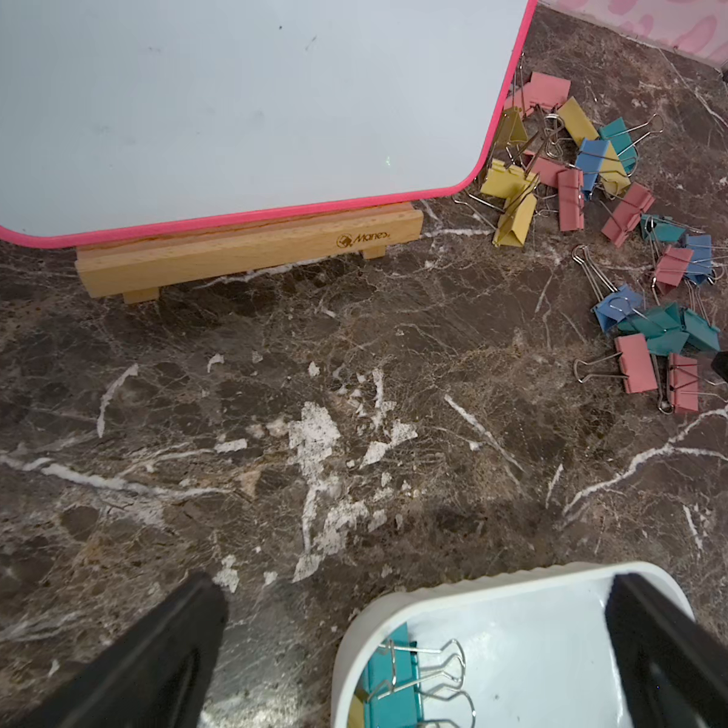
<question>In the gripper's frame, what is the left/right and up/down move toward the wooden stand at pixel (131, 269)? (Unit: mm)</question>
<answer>You'd move 140 mm left and 36 mm up.</answer>
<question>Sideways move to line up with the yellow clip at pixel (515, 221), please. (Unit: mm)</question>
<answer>It's 86 mm right.</answer>
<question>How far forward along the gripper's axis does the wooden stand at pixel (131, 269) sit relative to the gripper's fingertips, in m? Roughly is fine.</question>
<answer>0.14 m.</answer>
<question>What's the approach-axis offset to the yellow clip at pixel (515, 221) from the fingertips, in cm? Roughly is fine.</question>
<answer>About 30 cm.</answer>
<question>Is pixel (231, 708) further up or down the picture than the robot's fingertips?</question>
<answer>Pixel (231, 708) is further down in the picture.</answer>
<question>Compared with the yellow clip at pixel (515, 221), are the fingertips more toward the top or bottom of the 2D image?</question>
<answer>The fingertips are nearer the bottom of the 2D image than the yellow clip at pixel (515, 221).</answer>
